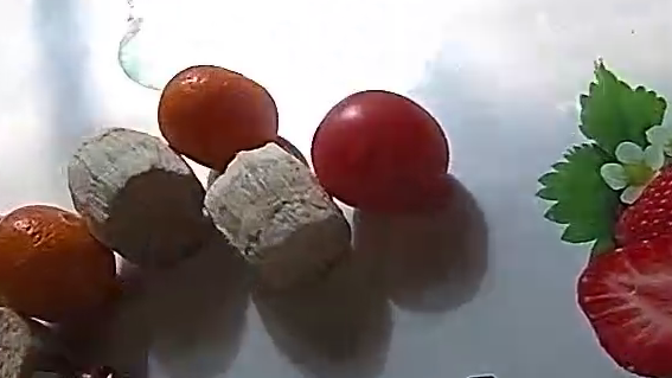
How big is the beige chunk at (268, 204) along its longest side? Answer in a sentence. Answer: It comes to about 3.5 cm.
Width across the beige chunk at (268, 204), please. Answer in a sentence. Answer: It's about 2.5 cm across.
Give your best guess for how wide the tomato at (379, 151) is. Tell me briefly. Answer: Probably around 3.3 cm.
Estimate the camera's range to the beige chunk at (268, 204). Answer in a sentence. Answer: I'd say 16.8 cm.
